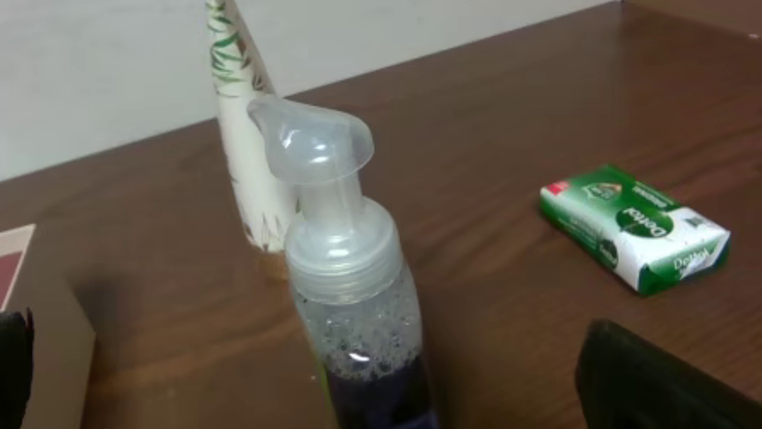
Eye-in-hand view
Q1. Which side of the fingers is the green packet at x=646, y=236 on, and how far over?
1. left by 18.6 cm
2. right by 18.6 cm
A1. 2

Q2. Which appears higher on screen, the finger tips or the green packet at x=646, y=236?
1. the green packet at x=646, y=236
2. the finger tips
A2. 1

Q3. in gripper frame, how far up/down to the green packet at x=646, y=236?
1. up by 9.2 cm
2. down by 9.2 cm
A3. 2

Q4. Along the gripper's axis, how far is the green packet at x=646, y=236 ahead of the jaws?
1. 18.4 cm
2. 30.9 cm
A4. 1

